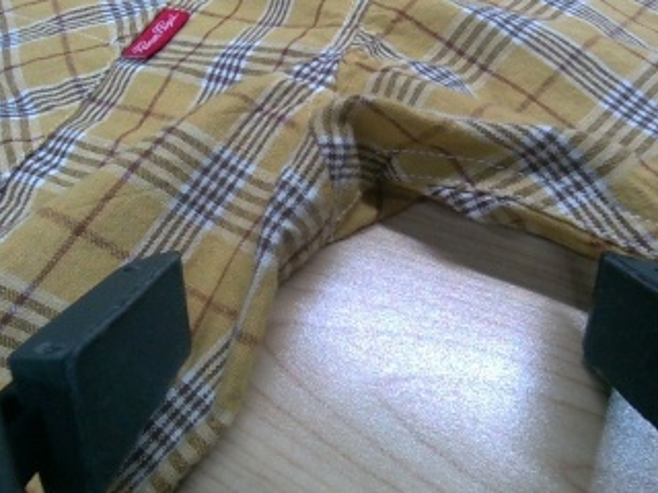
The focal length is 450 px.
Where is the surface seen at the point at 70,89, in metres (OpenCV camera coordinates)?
(-0.077, -0.047, 0.135)

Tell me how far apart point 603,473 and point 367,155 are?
84 mm

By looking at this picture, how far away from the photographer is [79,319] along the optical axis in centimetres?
6.2

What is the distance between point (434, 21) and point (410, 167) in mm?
52

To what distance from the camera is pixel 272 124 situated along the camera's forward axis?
108mm

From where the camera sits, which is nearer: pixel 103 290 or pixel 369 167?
pixel 103 290

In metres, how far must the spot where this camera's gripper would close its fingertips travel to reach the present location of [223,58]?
0.08

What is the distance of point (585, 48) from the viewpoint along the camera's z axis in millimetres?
120

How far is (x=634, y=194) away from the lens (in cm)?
9.1

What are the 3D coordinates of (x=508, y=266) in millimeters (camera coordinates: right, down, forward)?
(43, 5, 104)

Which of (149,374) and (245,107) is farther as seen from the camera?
(245,107)

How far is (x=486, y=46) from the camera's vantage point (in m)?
0.12

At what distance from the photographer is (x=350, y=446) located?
88 mm

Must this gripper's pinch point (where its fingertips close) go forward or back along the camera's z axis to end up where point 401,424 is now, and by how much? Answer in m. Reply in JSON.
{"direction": "back", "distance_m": 0.023}

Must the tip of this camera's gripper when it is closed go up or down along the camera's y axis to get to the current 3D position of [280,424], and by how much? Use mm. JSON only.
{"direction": "down", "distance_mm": 30}

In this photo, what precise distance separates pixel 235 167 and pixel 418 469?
75mm

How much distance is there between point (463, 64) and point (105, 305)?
0.11m

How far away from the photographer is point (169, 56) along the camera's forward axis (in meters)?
0.14

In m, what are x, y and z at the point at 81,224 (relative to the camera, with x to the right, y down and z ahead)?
(-0.050, -0.004, 0.093)

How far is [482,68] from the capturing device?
4.90 inches

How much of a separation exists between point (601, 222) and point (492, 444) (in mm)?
52

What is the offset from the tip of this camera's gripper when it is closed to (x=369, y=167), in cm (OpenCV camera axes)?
(-0.3, -2.6, 0.1)

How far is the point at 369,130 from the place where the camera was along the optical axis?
108mm

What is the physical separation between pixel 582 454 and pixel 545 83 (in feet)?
0.30

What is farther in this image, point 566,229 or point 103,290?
point 566,229
